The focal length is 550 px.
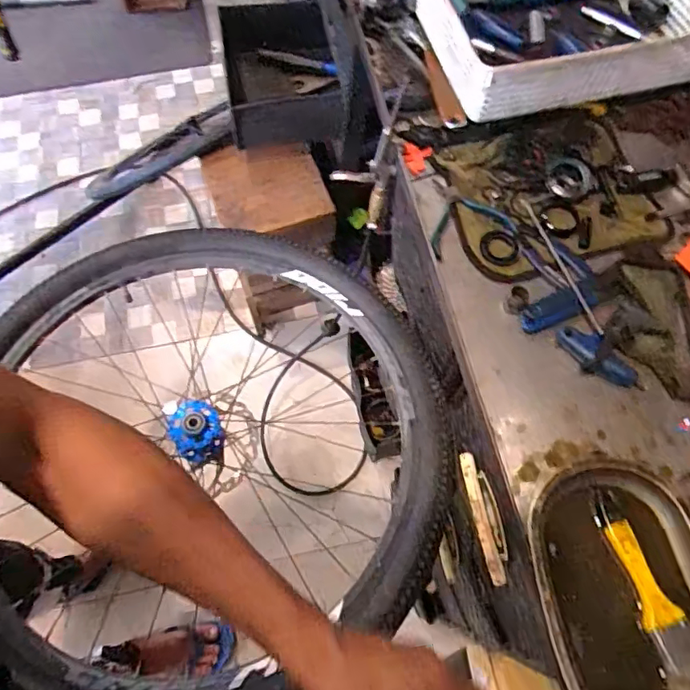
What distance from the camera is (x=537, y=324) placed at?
0.588m

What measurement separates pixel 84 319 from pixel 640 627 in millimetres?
1415

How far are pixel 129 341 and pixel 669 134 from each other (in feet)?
4.320

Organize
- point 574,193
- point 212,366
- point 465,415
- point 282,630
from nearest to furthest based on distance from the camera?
point 282,630, point 574,193, point 465,415, point 212,366

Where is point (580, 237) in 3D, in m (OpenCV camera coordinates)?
(0.276, -0.127, 0.640)

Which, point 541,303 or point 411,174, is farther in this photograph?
point 411,174

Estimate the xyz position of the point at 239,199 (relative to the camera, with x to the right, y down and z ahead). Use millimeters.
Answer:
(-235, -326, 1200)

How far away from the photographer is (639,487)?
1.717 feet

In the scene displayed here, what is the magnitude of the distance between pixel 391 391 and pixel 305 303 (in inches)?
29.68

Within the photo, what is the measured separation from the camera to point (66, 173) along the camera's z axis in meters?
1.708

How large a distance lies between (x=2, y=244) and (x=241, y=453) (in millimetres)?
1245

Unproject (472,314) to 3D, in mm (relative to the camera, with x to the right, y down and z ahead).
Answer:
(142, -36, 610)

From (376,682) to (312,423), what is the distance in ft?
3.525

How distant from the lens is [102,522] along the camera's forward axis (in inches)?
14.74

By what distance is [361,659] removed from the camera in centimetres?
36.0

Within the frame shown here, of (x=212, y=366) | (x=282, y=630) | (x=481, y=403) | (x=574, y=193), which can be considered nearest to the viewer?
(x=282, y=630)

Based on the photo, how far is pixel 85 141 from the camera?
1734mm

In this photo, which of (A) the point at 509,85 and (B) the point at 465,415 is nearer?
(A) the point at 509,85

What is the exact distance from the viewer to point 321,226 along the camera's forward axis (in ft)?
4.007

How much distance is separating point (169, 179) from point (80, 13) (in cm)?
85.6

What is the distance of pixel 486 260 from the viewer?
62.6 centimetres

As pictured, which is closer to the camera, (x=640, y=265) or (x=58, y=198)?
(x=640, y=265)

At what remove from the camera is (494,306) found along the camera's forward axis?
606 mm
